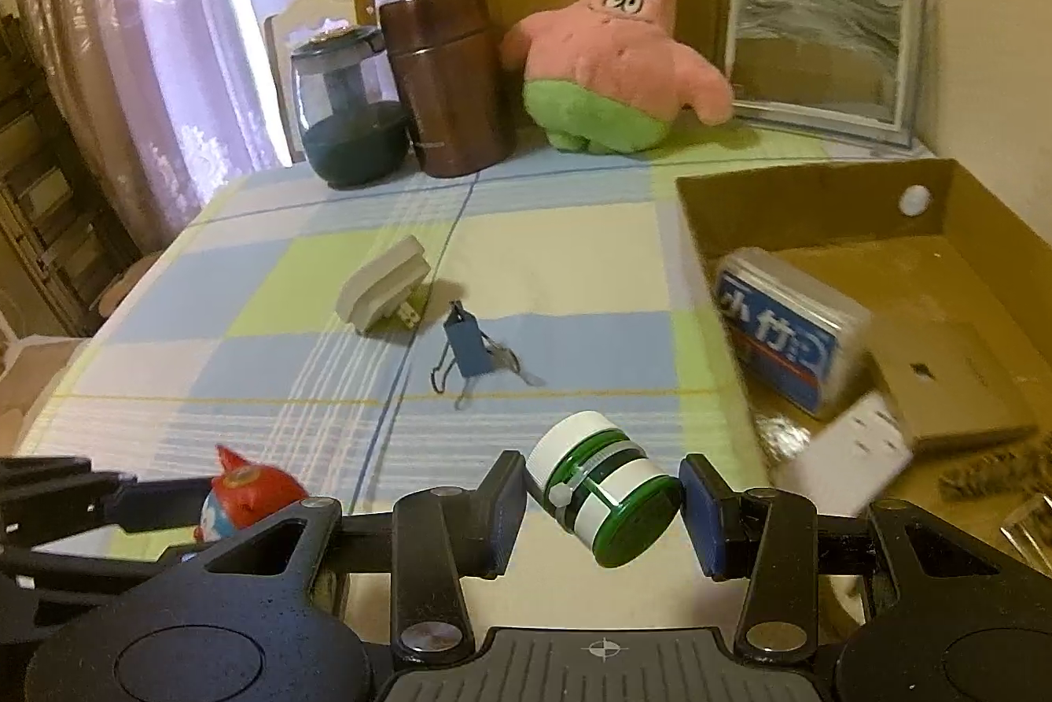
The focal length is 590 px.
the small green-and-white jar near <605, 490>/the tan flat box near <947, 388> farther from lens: tan flat box
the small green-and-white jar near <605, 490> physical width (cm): 2.6
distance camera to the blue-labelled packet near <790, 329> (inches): 10.6
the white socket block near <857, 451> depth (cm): 24.2
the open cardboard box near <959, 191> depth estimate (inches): 14.2
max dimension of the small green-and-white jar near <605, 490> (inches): 1.4
